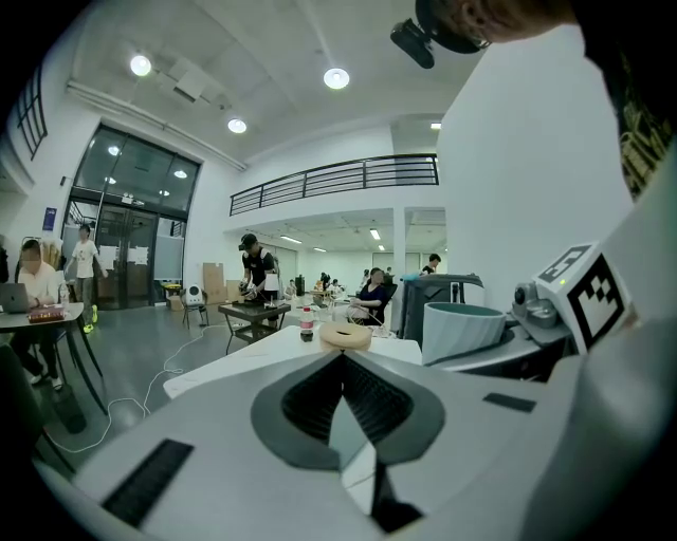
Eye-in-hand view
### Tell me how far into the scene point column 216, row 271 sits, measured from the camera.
Depth: 426.5 cm.

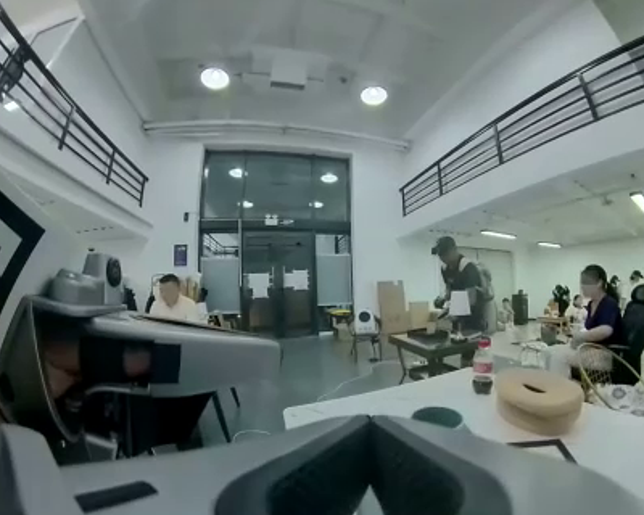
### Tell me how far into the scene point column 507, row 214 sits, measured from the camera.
Depth: 391.9 cm.

